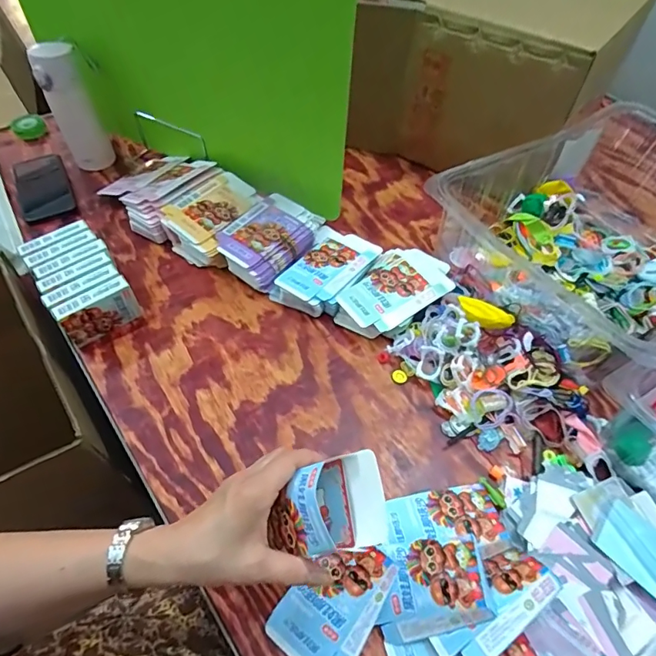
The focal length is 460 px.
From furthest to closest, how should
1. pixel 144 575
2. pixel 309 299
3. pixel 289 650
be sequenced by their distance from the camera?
1. pixel 309 299
2. pixel 289 650
3. pixel 144 575

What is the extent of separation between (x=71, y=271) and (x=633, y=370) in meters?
0.67

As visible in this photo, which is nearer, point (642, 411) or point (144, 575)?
point (144, 575)

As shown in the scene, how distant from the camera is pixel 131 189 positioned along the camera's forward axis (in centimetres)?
74.7

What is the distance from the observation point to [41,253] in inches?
24.26

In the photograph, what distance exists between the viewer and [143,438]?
0.54 meters

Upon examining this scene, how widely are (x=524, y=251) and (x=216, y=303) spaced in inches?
18.21

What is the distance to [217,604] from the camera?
0.44 metres

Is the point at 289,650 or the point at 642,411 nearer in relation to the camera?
the point at 289,650

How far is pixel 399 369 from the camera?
1.965 ft

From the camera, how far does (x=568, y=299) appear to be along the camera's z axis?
2.116 ft

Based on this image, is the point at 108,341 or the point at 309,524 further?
the point at 108,341

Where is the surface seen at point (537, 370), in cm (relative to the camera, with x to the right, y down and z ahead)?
(25.0, 5.1, 54.8)

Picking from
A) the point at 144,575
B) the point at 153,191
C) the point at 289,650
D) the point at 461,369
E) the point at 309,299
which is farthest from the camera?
the point at 153,191

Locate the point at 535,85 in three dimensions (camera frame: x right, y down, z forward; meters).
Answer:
(0.296, -0.345, 0.655)

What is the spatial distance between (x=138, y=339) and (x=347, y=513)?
405 mm

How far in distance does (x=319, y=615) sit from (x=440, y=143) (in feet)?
2.57

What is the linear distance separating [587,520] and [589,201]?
1.980 ft

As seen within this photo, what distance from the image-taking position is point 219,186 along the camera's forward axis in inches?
28.66

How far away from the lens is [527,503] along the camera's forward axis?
489 millimetres

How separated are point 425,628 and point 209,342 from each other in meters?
0.41

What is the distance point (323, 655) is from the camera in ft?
1.34

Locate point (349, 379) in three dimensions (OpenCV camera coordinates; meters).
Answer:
(0.028, 0.066, 0.590)
